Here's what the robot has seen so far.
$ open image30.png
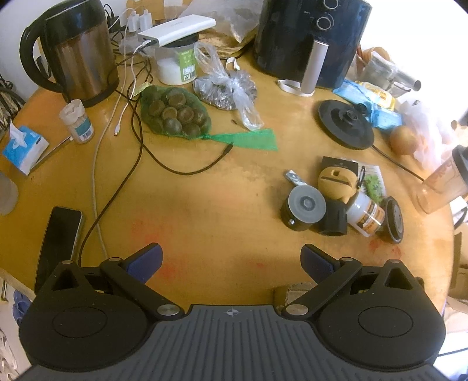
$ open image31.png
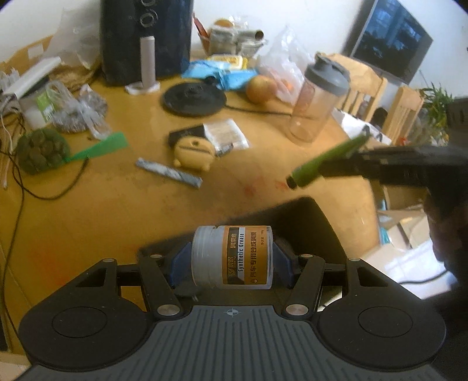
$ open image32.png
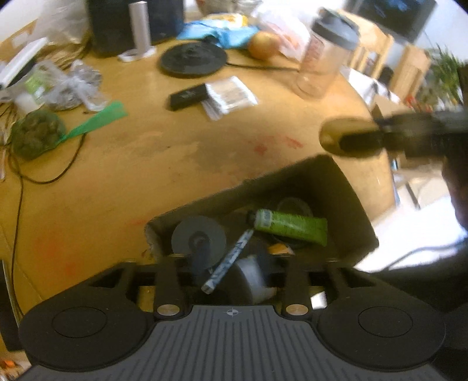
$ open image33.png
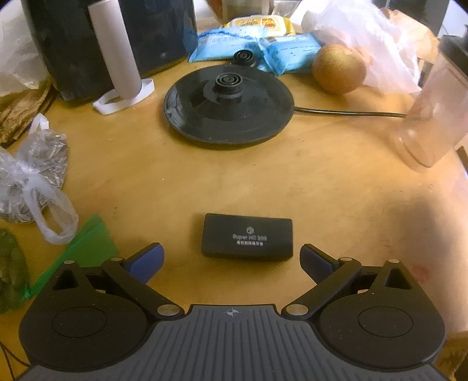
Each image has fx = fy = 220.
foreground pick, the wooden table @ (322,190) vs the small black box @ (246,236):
The small black box.
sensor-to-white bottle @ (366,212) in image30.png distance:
10.6 inches.
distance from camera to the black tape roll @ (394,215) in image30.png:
11.0 inches.
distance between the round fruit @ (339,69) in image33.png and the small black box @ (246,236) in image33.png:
8.6 inches.
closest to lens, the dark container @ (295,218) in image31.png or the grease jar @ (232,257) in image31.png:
The grease jar.
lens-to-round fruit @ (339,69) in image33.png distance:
7.9 inches.
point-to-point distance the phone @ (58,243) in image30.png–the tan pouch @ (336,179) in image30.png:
16.8 inches.
